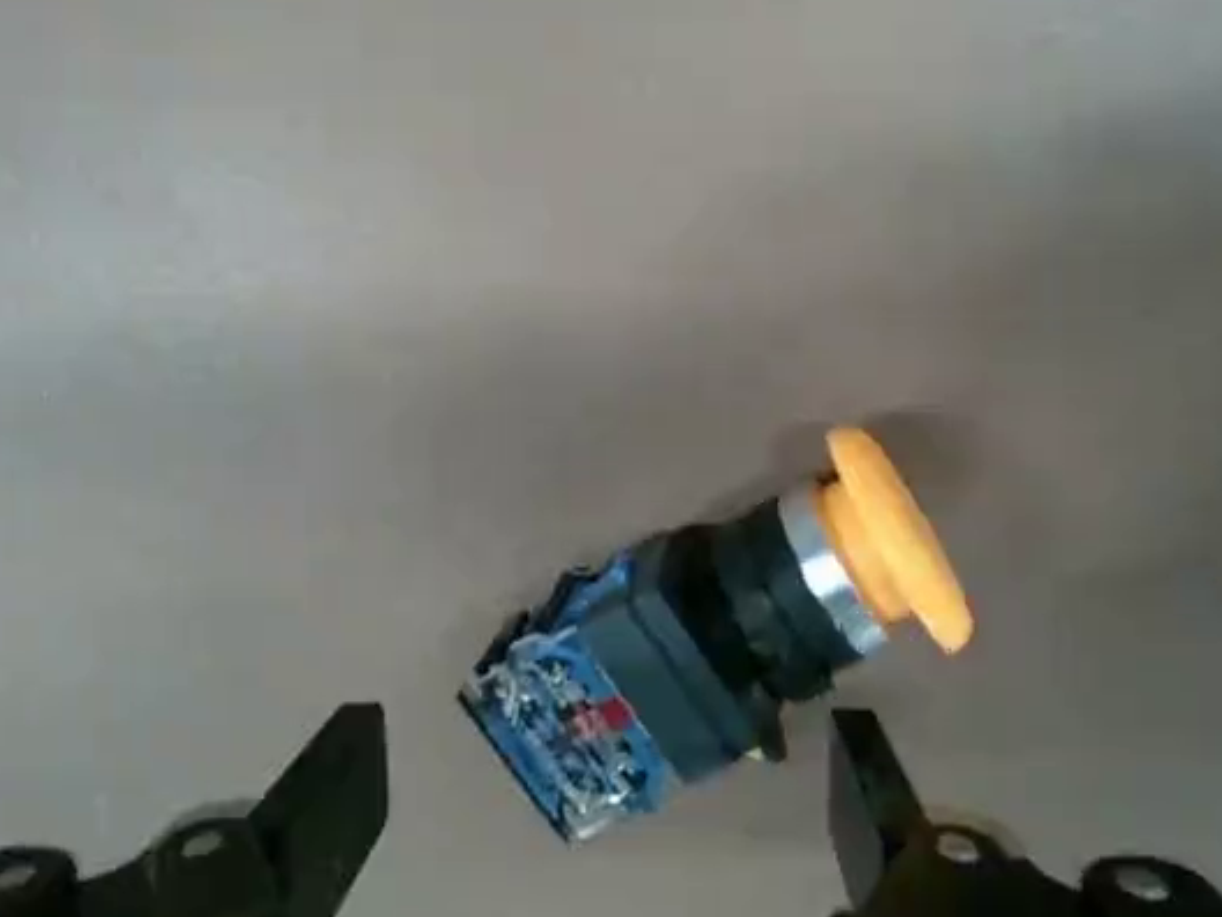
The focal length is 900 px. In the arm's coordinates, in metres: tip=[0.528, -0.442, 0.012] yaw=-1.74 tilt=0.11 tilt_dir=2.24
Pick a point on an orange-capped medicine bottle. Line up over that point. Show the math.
Orange-capped medicine bottle: pixel (690, 649)
Going straight down, the gripper lands at: (611, 732)
Error right in the picture ≈ 0.015 m
Error up in the picture ≈ 0.022 m
Picture right, in the arm's axes = (cos(yaw), sin(yaw)) = (cos(-1.74), sin(-1.74)) = (-0.168, -0.986)
Picture up, in the arm's axes = (-sin(yaw), cos(yaw)) = (0.986, -0.168)
Move = error right × picture right + error up × picture up = 0.015 × (-0.168, -0.986) + 0.022 × (0.986, -0.168) = (0.019, -0.018) m
Target = tip + move = (0.528, -0.442) + (0.019, -0.018) = (0.547, -0.460) m
Length of the move = √(0.019² + (-0.018)²) = 0.026 m
Lined up before moving (within 0.02 m)? 0.026 ≥ 0.02, so no
